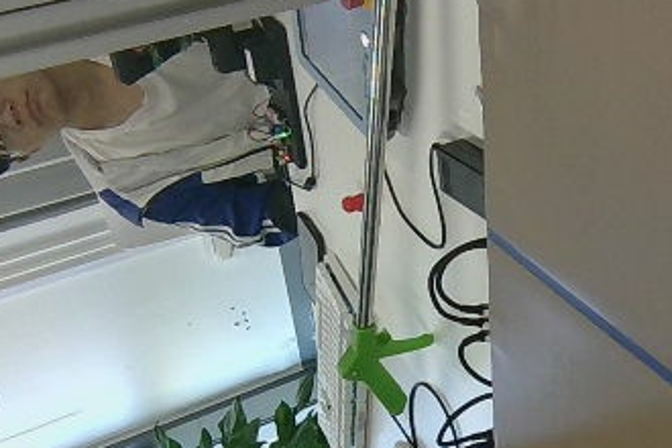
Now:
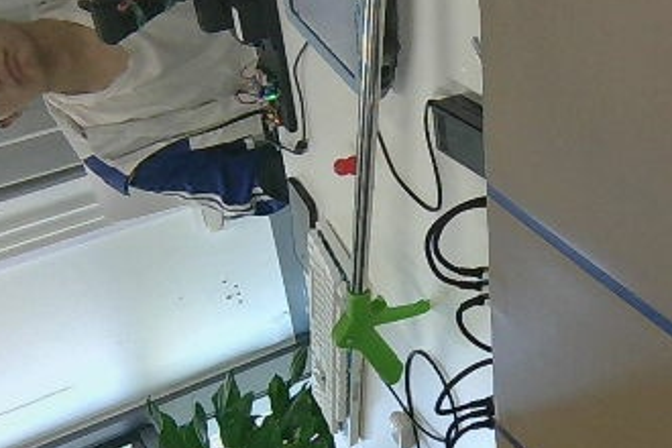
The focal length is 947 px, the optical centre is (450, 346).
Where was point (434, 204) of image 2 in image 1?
[438, 242]
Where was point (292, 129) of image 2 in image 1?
[301, 166]
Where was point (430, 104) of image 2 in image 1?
[435, 148]
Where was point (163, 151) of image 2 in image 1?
[177, 185]
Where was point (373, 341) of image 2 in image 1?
[378, 373]
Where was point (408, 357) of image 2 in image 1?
[412, 389]
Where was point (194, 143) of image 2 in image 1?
[206, 177]
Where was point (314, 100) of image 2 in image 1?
[323, 140]
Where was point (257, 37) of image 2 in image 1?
[269, 78]
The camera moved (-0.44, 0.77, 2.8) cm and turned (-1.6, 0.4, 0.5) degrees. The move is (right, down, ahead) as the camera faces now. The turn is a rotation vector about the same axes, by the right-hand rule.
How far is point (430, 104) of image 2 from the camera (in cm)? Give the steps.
Match in image 1: (435, 148)
Lens distortion: small
Corrected for the turn = (435, 148) rotated by (1.6, -0.4, -0.5) degrees = (426, 120)
Parallax in y = 120 − 104 = 16 px
Pixels from centre = 120 − 346 = -226 px
Depth = (focal length × move down − pixels from centre × move ahead) ÷ parallax = (947 × 0.77 − (-226) × 2.8) ÷ 16 = (729.19 − (-632.8)) ÷ 16 = 1361.99 ÷ 16 = 85.1 cm
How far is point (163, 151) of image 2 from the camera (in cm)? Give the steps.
Match in image 1: (177, 185)
Lens distortion: small
Corrected for the turn = (177, 185) rotated by (1.6, -0.4, -0.5) degrees = (167, 160)
Parallax in y = 160 − 151 = 9 px, too small to triangulate
Depth by eye ≈ 160.1 cm
